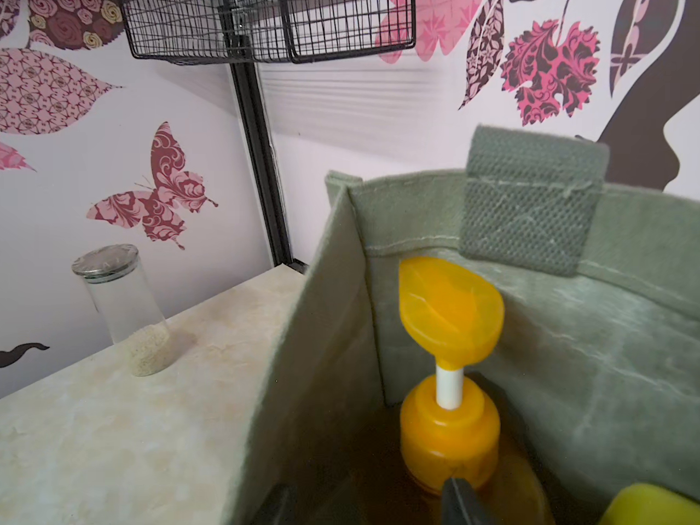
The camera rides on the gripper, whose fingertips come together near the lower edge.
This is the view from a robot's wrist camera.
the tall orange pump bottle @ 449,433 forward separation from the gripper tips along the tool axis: 3.1 cm
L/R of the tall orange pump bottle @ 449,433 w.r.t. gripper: right
